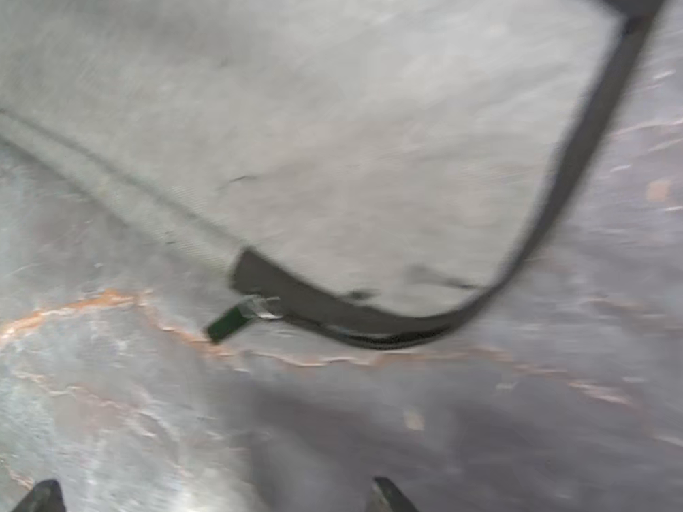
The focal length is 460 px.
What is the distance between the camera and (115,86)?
203 millimetres

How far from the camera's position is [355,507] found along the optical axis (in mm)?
151

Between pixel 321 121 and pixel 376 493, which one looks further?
pixel 321 121

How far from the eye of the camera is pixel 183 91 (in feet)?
0.640

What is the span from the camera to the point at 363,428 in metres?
0.158

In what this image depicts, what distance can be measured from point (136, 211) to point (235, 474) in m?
0.108

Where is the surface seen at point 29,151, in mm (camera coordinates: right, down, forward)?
(-155, -50, 199)

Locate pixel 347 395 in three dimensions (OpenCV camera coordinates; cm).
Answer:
(0.0, 4.4, 16.2)

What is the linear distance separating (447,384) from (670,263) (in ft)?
0.249

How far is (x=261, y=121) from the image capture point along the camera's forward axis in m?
0.186

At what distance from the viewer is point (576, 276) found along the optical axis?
173 mm

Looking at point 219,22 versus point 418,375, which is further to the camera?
point 219,22

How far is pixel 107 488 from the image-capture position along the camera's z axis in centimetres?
15.2

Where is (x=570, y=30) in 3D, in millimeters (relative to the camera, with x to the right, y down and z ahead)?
(80, -78, 200)

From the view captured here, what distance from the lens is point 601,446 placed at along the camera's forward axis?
0.516 ft

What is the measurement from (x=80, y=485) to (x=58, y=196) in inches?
4.69

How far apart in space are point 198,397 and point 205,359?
13mm

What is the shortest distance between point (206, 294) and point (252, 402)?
0.043 meters

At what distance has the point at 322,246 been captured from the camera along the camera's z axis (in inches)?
6.98

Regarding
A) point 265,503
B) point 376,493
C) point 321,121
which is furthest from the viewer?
point 321,121

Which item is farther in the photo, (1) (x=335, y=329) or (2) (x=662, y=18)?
(2) (x=662, y=18)

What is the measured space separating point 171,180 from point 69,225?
0.053 m

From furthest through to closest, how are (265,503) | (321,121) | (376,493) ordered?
(321,121) > (265,503) > (376,493)
